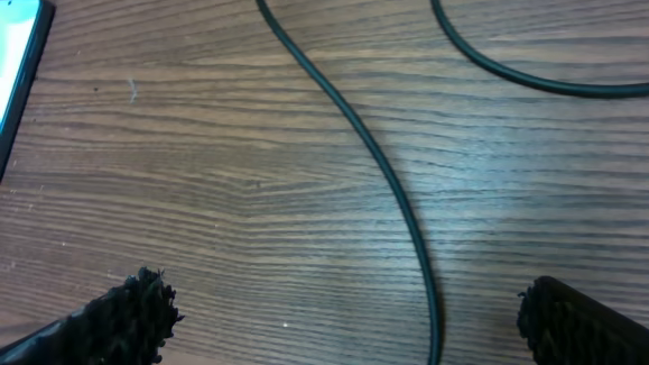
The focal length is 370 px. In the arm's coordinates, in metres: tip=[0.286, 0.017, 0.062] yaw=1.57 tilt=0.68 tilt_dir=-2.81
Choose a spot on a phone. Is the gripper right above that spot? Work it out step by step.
Phone: pixel (26, 11)
Spot straight below the gripper: (397, 270)
Offset right in the picture ~ -0.272 m
Offset up in the picture ~ 0.177 m
Picture right, in the arm's axes = (cos(yaw), sin(yaw)) = (cos(1.57), sin(1.57)) = (0.001, 1.000)
Picture up, in the arm's axes = (-sin(yaw), cos(yaw)) = (-1.000, 0.001)
Move = offset right * picture right + offset up * picture up = -0.272 * (0.001, 1.000) + 0.177 * (-1.000, 0.001) = (-0.177, -0.272) m
Goal = tip + move = (0.286, 0.017) + (-0.177, -0.272) = (0.109, -0.255) m
Distance to move = sqrt((-0.177)**2 + (-0.272)**2) = 0.325 m
Lined up (within 0.02 m)? 0.325 >= 0.02, so no
